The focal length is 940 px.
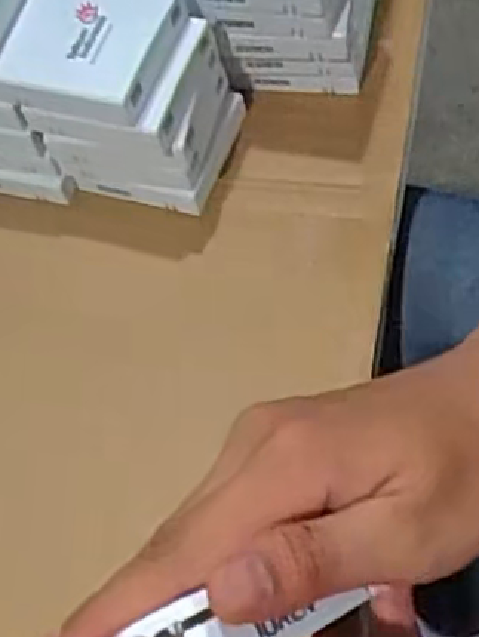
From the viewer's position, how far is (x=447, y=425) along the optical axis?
0.949ft

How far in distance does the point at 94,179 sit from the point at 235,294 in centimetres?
11.0

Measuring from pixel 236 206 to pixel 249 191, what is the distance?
0.014 metres

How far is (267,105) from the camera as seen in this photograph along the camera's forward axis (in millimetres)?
610

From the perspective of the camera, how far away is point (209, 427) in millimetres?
590

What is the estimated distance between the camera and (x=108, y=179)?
56.9cm

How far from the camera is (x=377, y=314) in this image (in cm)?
57.1

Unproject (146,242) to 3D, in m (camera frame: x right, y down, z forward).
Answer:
(-0.056, -0.046, 0.570)

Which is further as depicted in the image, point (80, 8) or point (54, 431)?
point (54, 431)

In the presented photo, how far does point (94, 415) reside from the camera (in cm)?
58.2

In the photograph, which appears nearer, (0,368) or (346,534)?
(346,534)

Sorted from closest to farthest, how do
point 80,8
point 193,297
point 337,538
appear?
point 337,538
point 80,8
point 193,297

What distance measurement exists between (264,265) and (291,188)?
5.2 cm

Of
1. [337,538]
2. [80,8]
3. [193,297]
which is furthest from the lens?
[193,297]

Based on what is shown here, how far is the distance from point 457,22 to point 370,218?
115.3cm

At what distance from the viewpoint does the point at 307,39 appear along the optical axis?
0.554 m

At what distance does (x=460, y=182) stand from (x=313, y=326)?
94.2cm

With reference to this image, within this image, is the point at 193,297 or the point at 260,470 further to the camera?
the point at 193,297

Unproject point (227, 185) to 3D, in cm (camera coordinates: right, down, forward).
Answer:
(-0.7, -8.3, 58.4)

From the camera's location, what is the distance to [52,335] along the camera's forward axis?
57.9 cm

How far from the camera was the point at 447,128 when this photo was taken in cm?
147.9

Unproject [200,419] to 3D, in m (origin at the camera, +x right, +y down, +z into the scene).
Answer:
(-0.024, 0.064, 0.590)

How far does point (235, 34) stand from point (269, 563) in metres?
0.392
